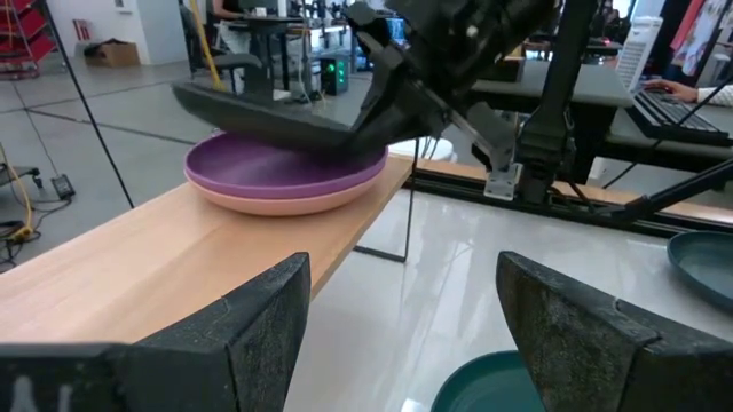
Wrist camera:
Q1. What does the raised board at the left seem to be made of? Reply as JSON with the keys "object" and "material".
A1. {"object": "raised board", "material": "wood"}

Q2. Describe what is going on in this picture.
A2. A black robot arm is holding a dark plate, tilted and blurred, above a purple plate stacked on a pinkish one on a raised board. Below are a glossy white surface and a couple of dark green or teal dishes, with the camera's own black gripper fingers in the foreground. Desks, cables and people can be seen in the background.

Q3. Is the gripper currently to the right of the purple plate at x=288, y=171, so that it must move left?
A3. Yep

Q4. The salmon pink plate at x=281, y=204 right of the gripper?
A4. Nope

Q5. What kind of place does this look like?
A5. A robotics lab or workshop

